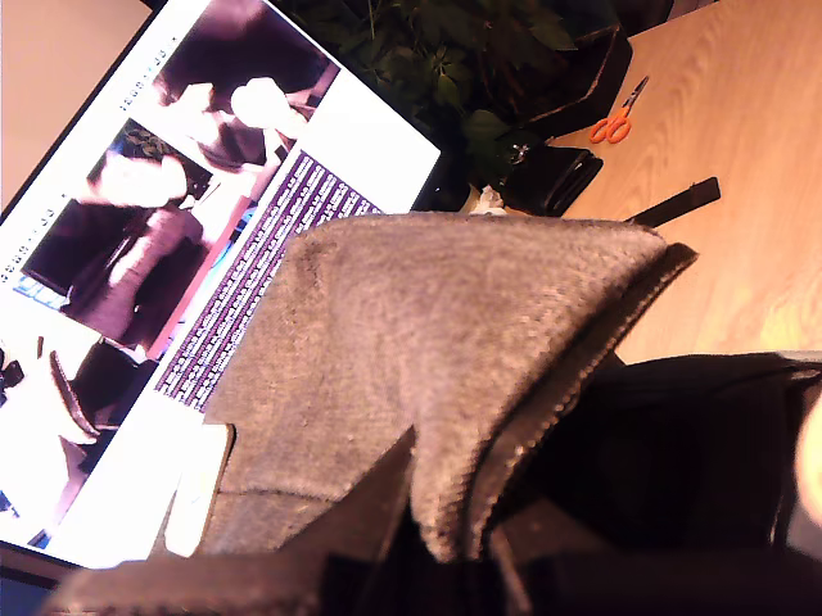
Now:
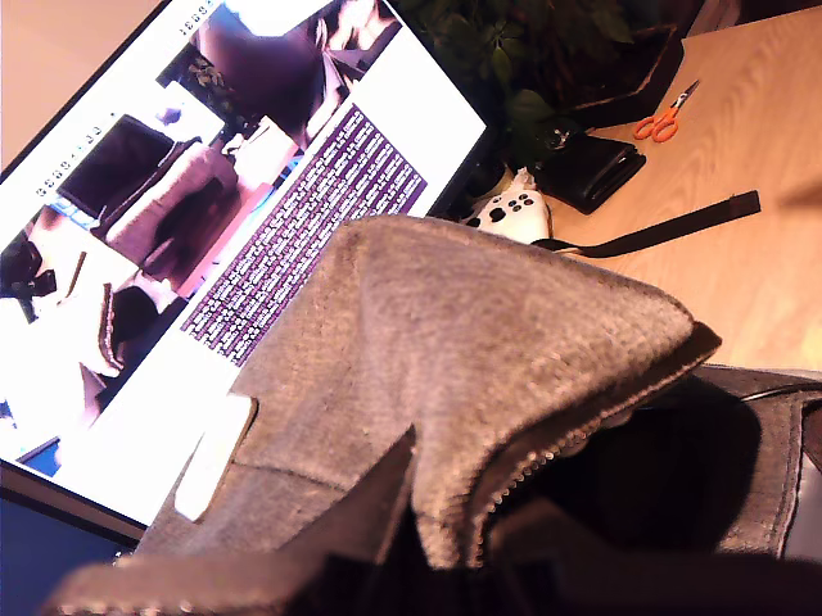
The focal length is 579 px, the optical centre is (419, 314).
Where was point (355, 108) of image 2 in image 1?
[303, 154]
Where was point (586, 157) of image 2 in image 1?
[544, 168]
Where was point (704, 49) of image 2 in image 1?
[651, 44]
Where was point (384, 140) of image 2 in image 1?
[337, 180]
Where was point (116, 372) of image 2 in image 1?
[94, 440]
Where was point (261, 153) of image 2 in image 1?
[213, 210]
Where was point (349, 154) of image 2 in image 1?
[304, 199]
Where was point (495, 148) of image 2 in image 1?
[454, 171]
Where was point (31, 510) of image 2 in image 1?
[27, 582]
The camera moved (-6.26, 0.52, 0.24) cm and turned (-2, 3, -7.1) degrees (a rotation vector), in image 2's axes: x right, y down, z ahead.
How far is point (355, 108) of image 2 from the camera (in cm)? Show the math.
Match in image 1: (303, 154)
Lens distortion: small
Without the rotation = (303, 154) rotated by (2, -3, 7.1) degrees = (292, 115)
Parallax in x = 292 - 355 = -63 px
Pixels from centre = 292 - 419 = -127 px
Depth = (focal length * move right - pixels from centre * move ahead) / parallax = (579 * (-6.26) - (-127) * 0.24) / (-63) = (-3624.54 - (-30.48)) / (-63) = -3594.06 / (-63) = 57.0 cm
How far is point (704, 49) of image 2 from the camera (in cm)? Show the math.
Match in image 1: (651, 44)
Lens distortion: small
Without the rotation = (651, 44) rotated by (2, -3, 7.1) degrees = (652, 54)
Parallax in x = 652 - 704 = -52 px
Pixels from centre = 652 - 419 = 233 px
Depth = (focal length * move right - pixels from centre * move ahead) / parallax = (579 * (-6.26) - 233 * 0.24) / (-52) = (-3624.54 - 55.92) / (-52) = -3680.46 / (-52) = 70.8 cm
